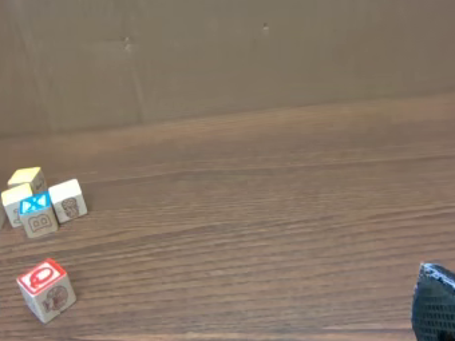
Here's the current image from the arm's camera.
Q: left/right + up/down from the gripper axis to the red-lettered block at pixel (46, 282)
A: Left 12.0 cm, down 17.6 cm
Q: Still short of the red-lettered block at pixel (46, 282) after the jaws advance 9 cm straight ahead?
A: Yes
